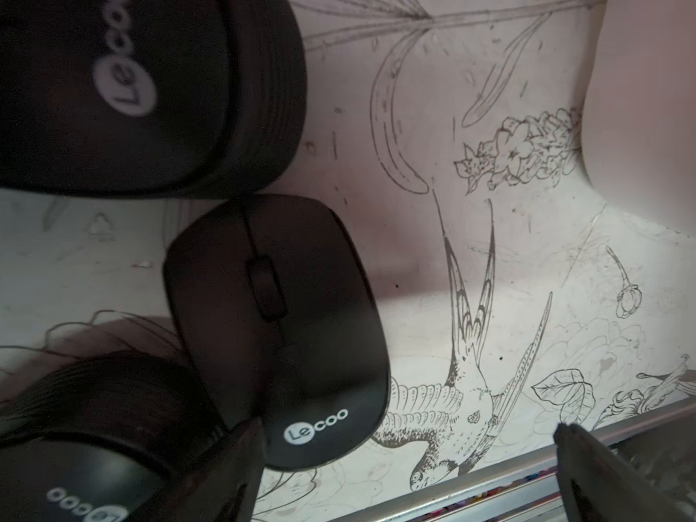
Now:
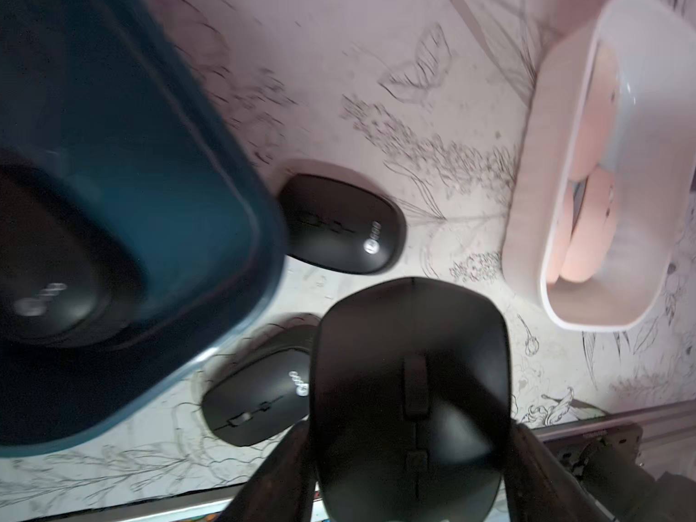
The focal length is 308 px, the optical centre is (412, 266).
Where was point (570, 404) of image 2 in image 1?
[680, 379]
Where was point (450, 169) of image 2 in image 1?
out of view
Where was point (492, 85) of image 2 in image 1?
out of view
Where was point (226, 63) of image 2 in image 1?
out of view
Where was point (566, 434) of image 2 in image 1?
[665, 420]
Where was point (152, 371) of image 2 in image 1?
out of view
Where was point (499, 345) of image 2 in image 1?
moved
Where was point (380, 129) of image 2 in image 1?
out of view
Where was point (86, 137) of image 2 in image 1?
out of view
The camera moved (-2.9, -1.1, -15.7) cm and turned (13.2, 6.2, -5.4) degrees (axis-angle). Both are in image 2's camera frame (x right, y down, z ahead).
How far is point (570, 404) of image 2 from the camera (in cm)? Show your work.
Match in image 1: (680, 379)
Lens distortion: small, but non-square pixels can throw off triangulation
Depth by eye ≈ 38.6 cm
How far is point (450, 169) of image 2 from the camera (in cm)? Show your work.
Match in image 1: out of view, so can't triangulate
Depth by eye ≈ 26.3 cm
